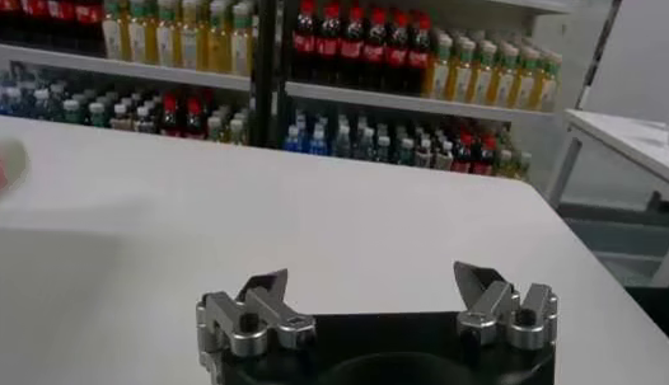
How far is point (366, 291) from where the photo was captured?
0.393 m

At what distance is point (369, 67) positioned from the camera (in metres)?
1.309

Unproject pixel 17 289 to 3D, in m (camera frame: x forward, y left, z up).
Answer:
(0.349, 0.249, -0.076)

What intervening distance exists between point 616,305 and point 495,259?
126mm

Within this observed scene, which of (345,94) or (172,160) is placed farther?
(345,94)

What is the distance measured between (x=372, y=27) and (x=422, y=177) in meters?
0.794

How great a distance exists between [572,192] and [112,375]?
243.5cm

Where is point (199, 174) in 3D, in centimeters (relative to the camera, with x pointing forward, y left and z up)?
(55.1, 17.2, 2.3)

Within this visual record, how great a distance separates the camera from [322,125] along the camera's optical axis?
1450 mm

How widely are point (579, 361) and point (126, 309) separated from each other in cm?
37.3

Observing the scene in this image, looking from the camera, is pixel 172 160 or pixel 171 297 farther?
pixel 172 160

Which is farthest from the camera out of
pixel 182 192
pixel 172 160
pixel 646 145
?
pixel 646 145

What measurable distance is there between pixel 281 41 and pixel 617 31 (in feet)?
4.945

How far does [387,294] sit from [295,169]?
262 millimetres

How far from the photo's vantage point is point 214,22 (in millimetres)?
1256

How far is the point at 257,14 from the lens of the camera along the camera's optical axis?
1131 mm

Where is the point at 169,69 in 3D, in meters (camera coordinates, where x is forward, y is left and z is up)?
(1.270, 0.484, 0.364)

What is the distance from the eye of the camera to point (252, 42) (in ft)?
4.204

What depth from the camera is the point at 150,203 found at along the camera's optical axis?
0.478 metres

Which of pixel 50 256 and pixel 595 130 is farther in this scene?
pixel 595 130

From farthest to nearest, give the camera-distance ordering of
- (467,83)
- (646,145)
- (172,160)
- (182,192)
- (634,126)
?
(467,83) > (634,126) > (646,145) > (172,160) > (182,192)

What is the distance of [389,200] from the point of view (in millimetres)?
554

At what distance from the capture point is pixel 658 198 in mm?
2243
